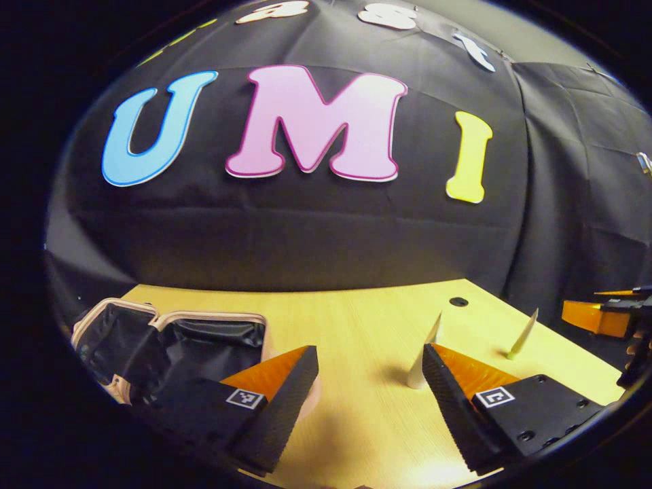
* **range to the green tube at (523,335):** 8.7 in
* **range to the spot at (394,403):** 8.2 in
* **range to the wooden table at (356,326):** 16.0 in
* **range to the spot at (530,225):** 21.9 in
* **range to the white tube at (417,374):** 8.7 in
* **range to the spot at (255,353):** 12.6 in
